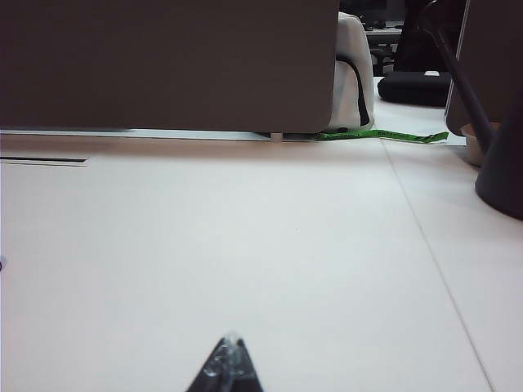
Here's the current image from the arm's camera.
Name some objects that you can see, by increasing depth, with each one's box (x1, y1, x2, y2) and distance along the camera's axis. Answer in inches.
black watering can: [418, 0, 523, 220]; 18.5 in
beige bowl: [460, 122, 500, 167]; 23.3 in
white bag: [327, 12, 374, 131]; 28.5 in
green lanyard: [316, 129, 449, 144]; 28.8 in
black office chair: [369, 44, 396, 76]; 131.8 in

